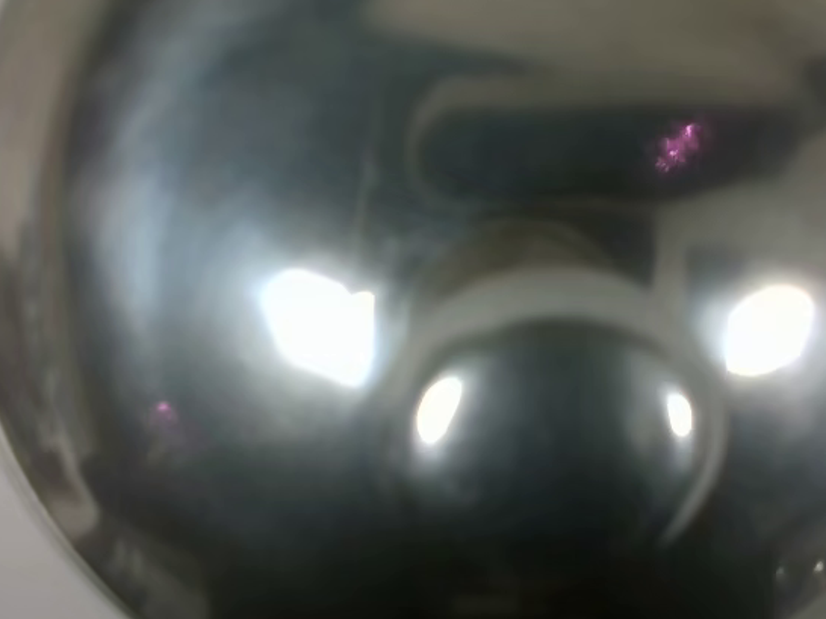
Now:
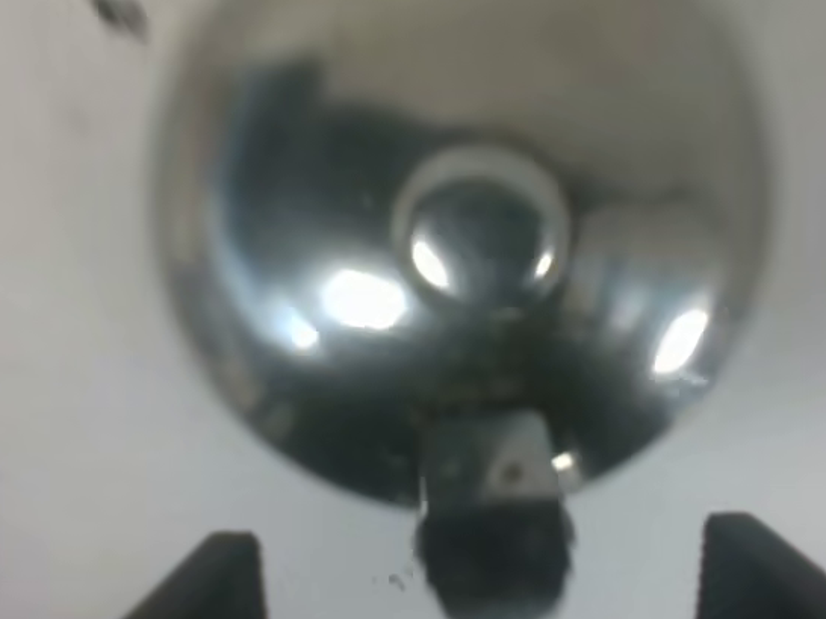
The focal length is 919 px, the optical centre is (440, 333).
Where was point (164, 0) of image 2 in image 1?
out of view
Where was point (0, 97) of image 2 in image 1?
out of view
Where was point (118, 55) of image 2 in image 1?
out of view
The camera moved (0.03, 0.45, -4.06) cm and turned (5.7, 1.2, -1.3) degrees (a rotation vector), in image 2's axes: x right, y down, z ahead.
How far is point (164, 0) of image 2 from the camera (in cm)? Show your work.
In image 1: out of view, so can't triangulate
Depth ≈ 18.9 cm
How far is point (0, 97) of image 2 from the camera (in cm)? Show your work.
In image 1: out of view, so can't triangulate
Depth ≈ 19.2 cm
